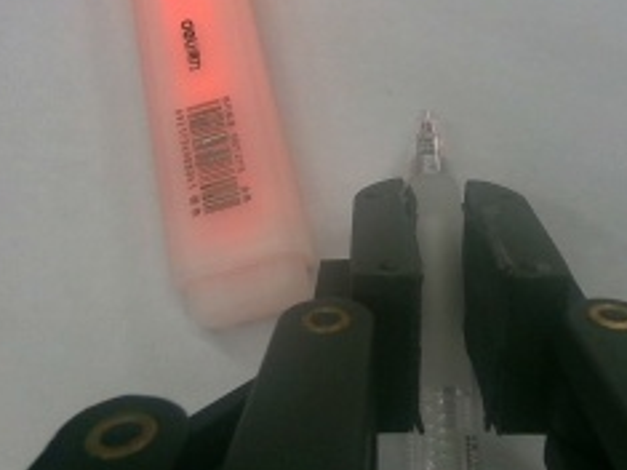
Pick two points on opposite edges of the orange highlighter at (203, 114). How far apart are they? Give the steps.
True size ≈ 2.3 cm
Edges: (150, 126), (271, 101)
Size in the image = sqrt((271 - 150)^2 + (126 - 101)^2) = 124 px
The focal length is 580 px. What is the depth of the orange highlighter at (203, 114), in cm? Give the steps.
Distance from the camera = focal length * true size / size in the image = 580 * 2.3 / 124 = 10.8 cm
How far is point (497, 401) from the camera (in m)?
0.081
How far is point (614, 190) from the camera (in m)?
0.117
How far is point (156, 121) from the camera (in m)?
0.111
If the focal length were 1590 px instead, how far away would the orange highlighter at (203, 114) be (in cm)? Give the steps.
Distance from the camera = focal length * true size / size in the image = 1590 * 2.3 / 124 = 29.5 cm
